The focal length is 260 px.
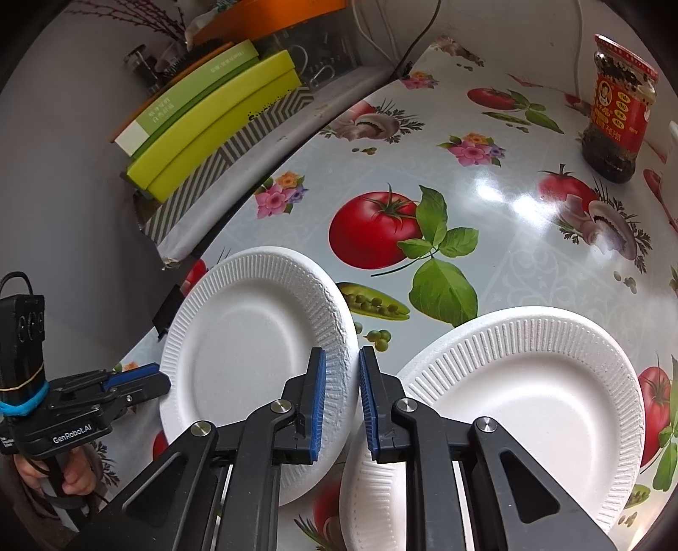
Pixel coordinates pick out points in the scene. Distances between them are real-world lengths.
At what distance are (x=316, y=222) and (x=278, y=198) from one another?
0.059m

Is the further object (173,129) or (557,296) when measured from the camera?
(173,129)

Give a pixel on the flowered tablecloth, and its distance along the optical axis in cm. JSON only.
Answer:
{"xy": [487, 212], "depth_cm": 15.4}

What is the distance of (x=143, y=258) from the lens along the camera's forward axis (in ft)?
2.499

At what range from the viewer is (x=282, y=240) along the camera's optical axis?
0.670ft

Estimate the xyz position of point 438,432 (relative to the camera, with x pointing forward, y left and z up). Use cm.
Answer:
(6.3, -2.9, -4.2)

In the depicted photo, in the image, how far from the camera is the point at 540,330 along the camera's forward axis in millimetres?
101

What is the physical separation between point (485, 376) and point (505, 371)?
0.036 feet

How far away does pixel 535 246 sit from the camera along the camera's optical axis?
132 mm

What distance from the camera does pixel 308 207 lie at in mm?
211

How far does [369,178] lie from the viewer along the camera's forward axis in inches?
7.98

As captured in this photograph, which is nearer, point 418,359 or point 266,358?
point 418,359

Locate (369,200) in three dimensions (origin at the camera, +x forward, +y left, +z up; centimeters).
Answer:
(19.1, -2.4, 6.7)

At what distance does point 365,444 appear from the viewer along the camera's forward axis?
10.1 centimetres

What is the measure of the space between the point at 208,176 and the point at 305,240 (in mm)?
217

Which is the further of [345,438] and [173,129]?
[173,129]

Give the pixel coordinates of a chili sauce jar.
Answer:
[617, 115]

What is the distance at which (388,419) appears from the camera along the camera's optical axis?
7.4 centimetres

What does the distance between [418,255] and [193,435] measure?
0.150 metres
